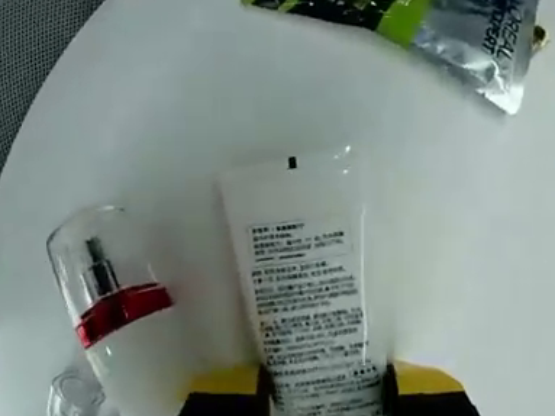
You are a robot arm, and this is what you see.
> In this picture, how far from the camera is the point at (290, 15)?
It's 142mm away.
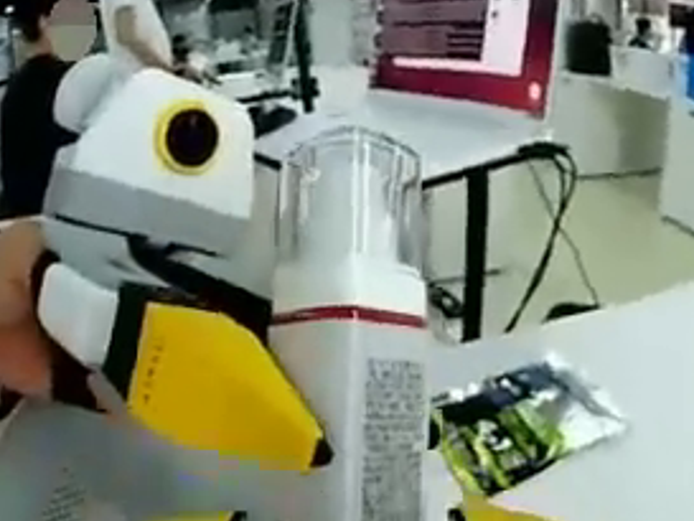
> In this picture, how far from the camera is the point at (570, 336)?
It's 524mm away.
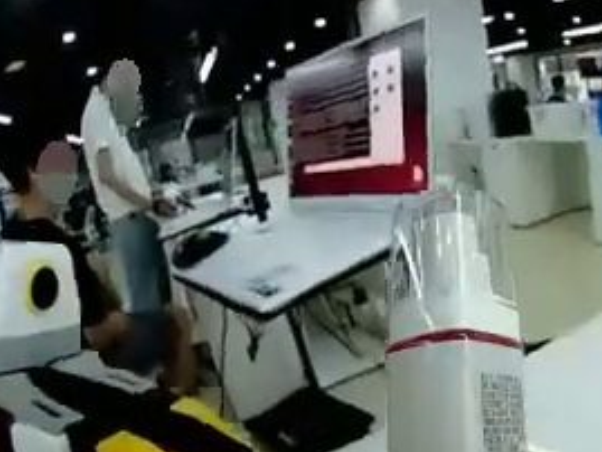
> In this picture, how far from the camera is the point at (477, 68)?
It's 4384mm away.
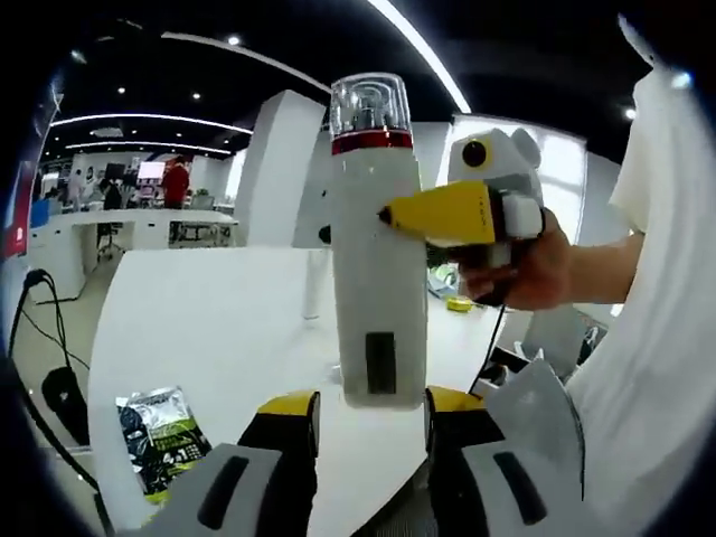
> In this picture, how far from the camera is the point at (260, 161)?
It's 2397mm away.
